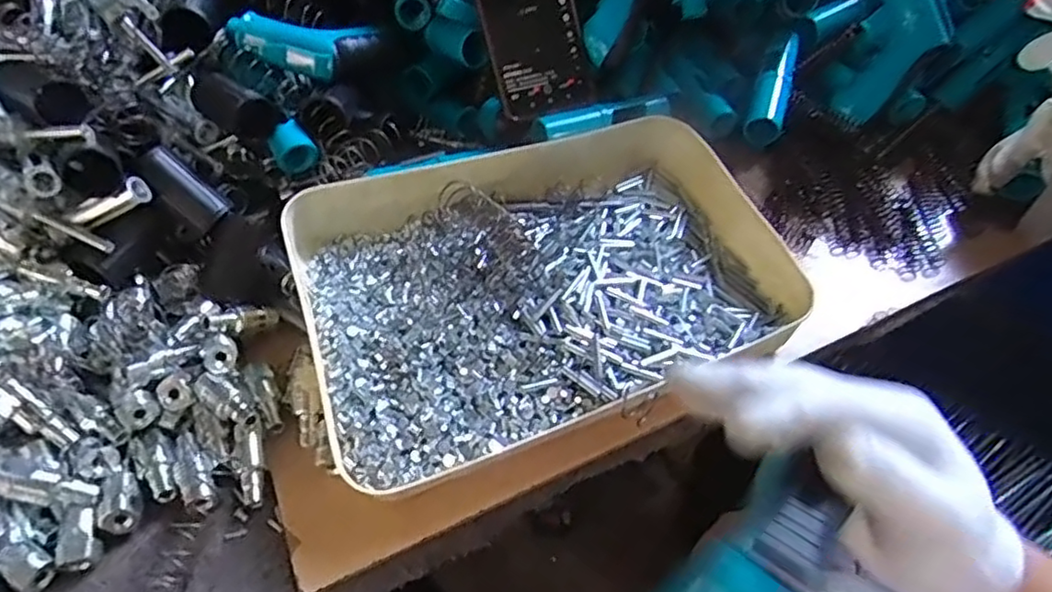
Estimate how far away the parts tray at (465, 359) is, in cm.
45.0
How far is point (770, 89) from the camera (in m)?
0.525
